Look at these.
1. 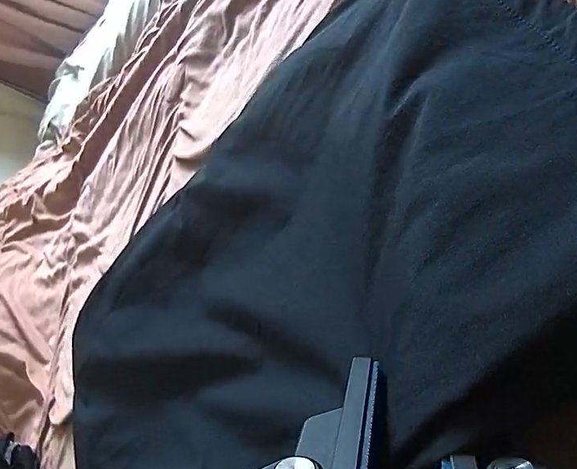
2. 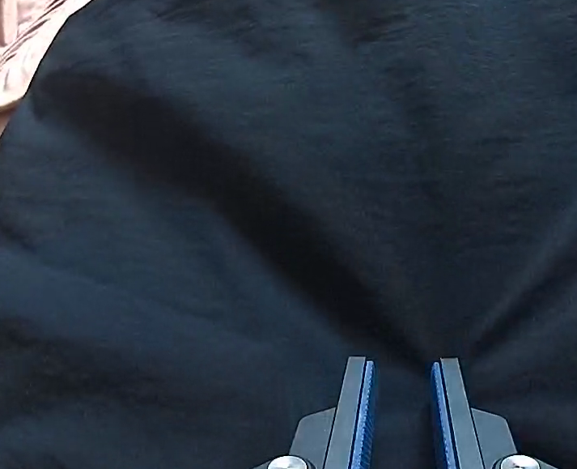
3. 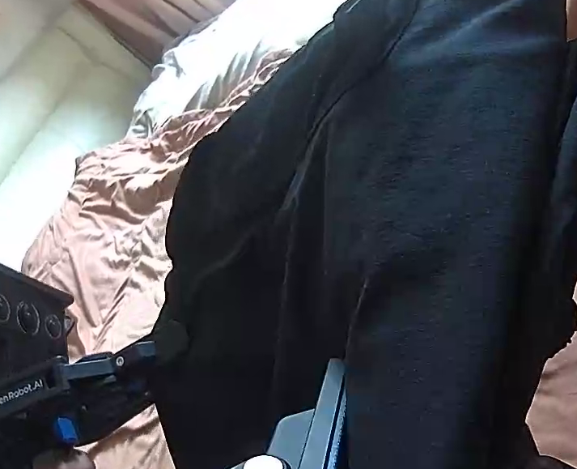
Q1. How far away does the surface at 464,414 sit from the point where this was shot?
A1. about 0.082 m

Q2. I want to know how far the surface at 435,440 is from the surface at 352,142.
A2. about 0.073 m

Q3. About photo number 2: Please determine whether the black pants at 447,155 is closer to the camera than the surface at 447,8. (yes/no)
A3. yes

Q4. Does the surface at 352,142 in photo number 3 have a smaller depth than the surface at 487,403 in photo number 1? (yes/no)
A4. no

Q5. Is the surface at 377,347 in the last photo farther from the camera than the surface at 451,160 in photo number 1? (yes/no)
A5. no

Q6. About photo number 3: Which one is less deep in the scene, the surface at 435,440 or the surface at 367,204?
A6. the surface at 435,440

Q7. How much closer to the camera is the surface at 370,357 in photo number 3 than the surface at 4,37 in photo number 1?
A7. 1.259 m

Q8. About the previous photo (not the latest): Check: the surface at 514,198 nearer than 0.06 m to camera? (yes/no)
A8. no

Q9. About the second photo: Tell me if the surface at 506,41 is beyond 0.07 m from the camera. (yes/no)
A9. yes

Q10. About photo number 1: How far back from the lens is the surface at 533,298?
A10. about 0.090 m

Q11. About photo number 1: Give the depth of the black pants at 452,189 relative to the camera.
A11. about 0.119 m

